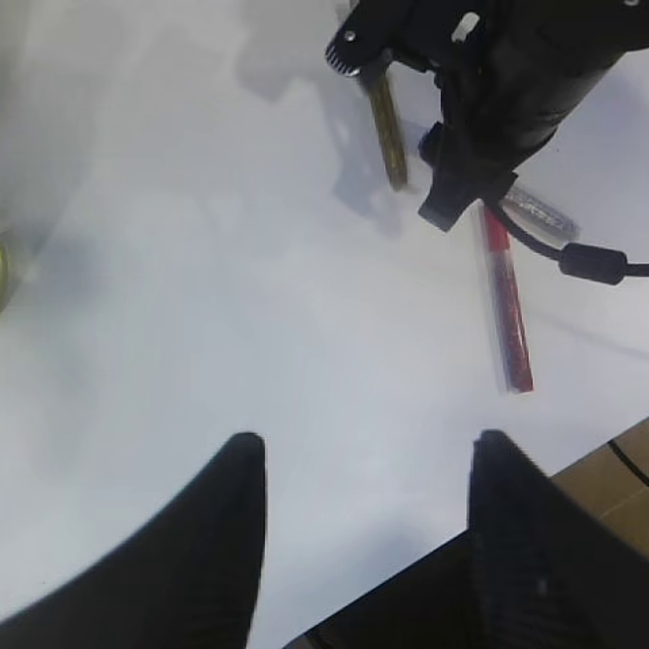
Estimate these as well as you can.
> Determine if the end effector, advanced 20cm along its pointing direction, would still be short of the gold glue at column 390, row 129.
Yes.
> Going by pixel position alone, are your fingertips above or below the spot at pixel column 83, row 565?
Above.
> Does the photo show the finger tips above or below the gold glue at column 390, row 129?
Below.
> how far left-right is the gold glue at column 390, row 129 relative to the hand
Right: 1.7cm.
